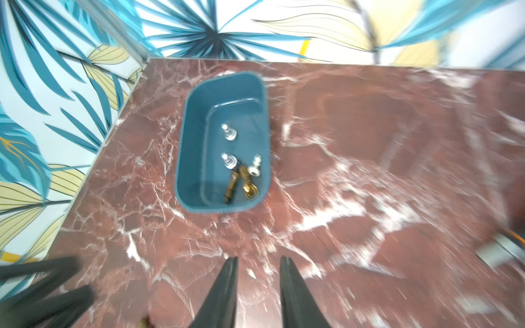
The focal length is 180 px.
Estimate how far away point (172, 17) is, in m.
0.44
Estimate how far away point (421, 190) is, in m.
0.28
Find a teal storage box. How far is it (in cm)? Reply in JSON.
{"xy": [187, 136], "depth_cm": 35.5}
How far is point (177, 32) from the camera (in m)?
0.48
